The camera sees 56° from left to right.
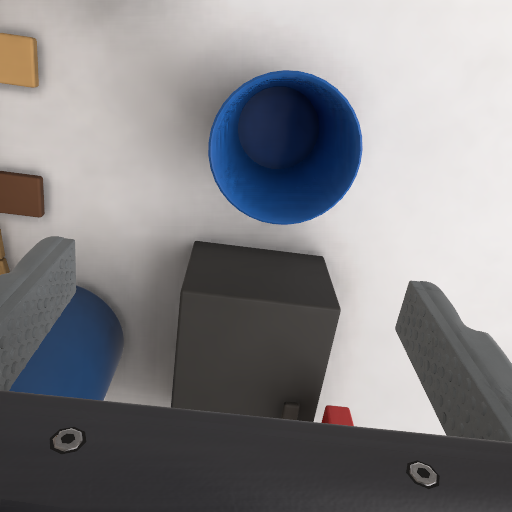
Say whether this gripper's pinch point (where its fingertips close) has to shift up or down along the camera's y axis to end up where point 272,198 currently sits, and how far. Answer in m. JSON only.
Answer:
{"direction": "up", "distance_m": 0.046}

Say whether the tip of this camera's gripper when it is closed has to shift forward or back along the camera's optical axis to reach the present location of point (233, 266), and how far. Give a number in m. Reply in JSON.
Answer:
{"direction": "forward", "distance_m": 0.169}

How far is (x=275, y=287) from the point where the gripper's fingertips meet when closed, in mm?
150

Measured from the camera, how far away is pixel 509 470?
0.07m

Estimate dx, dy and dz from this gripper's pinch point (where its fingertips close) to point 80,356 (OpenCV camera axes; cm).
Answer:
(-11.1, 5.6, 15.6)

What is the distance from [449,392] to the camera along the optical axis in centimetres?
12.5

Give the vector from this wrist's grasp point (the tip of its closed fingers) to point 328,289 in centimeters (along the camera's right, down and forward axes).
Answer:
(5.3, 1.2, 15.7)

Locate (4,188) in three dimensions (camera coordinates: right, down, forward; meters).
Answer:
(-0.176, -0.047, 0.339)

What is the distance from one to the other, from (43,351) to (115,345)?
0.245ft

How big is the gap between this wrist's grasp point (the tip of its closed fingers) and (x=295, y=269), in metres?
0.18

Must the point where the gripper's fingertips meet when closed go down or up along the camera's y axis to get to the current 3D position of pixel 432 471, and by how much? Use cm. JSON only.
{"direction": "down", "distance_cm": 2.1}

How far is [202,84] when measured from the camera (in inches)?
12.55

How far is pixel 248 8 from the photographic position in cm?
30.0

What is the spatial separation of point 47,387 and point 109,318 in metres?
0.10

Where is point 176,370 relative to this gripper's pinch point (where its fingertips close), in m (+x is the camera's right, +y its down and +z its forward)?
(-0.048, 0.065, 0.153)

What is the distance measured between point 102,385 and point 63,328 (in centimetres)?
4.8

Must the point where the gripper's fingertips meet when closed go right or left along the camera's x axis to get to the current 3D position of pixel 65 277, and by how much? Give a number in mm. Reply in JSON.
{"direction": "left", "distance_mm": 55}

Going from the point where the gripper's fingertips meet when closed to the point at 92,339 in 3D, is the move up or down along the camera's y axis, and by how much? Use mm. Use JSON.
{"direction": "down", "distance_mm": 49}

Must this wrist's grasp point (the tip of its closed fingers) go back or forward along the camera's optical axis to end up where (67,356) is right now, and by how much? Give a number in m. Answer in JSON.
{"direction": "forward", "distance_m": 0.146}

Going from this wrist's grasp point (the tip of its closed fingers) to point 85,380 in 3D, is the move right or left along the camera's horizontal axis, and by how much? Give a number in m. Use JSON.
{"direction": "left", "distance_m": 0.106}
